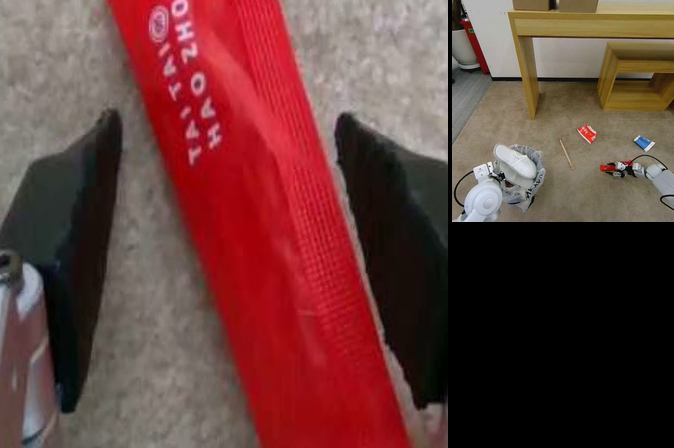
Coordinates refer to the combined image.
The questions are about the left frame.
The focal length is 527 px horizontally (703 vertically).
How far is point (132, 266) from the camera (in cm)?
14.8
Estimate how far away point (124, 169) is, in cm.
15.4
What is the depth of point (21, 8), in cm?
15.0
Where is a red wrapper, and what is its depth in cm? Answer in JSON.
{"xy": [256, 204], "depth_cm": 13.6}
